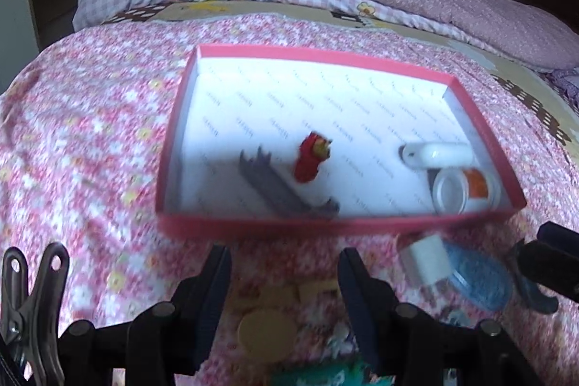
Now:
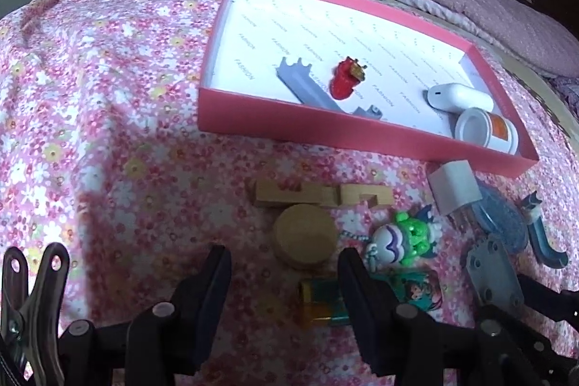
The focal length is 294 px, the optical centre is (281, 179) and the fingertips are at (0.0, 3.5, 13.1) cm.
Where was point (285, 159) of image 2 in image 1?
[249, 260]
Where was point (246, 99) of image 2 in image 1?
[198, 221]
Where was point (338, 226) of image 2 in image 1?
[301, 320]
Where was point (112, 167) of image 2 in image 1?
[96, 282]
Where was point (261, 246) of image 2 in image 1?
[229, 344]
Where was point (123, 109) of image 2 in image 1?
[99, 222]
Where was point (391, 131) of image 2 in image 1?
[351, 225]
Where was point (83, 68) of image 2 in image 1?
[60, 178]
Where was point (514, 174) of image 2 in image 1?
[501, 220]
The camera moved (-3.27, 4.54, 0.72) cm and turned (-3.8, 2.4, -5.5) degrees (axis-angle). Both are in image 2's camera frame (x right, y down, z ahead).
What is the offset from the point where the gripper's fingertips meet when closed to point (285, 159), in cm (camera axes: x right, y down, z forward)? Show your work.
Same point in image 1: (249, 260)
Lens distortion: small
Without the rotation = (249, 260) rotated by (3.8, -2.4, 5.5) degrees = (230, 236)
Shift in y = 236 - 159 = 77 px
Pixels from centre = 236 - 179 = 57 px
Depth = (focal length * move down - pixels from centre * move ahead) / shift = (294 * 4.54 - 57 * 0.72) / 77 = (1334.76 - 41.04) / 77 = 1293.72 / 77 = 16.8 cm
Right of the camera = (x - centre x) * depth / focal length = (285 - 281) * 16.8 / 294 = 0.2 cm
Down from the camera = (y - centre y) * depth / focal length = (159 - 179) * 16.8 / 294 = -1.1 cm
Offset = (right, down, depth) - fingertips = (0.2, -1.1, 16.8) - (0.0, 3.5, 13.1) = (0.2, -4.6, 3.7) cm
Would closing now pinch that exact spot? no
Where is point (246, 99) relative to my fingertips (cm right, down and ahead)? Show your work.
Same point in image 1: (198, 221)
Lens distortion: small
Without the rotation = (198, 221) rotated by (3.8, -2.4, 5.5) degrees = (182, 193)
Shift in y = 193 - 99 = 94 px
Pixels from centre = 193 - 179 = 14 px
Depth = (focal length * move down - pixels from centre * move ahead) / shift = (294 * 4.54 - 14 * 0.72) / 94 = (1334.76 - 10.08) / 94 = 1324.68 / 94 = 14.1 cm
Right of the camera = (x - centre x) * depth / focal length = (246 - 281) * 14.1 / 294 = -1.7 cm
Down from the camera = (y - centre y) * depth / focal length = (99 - 179) * 14.1 / 294 = -3.8 cm
Offset = (right, down, depth) - fingertips = (-1.7, -3.8, 14.1) - (0.0, 3.5, 13.1) = (-1.7, -7.3, 1.0) cm
Would closing now pinch that exact spot? no
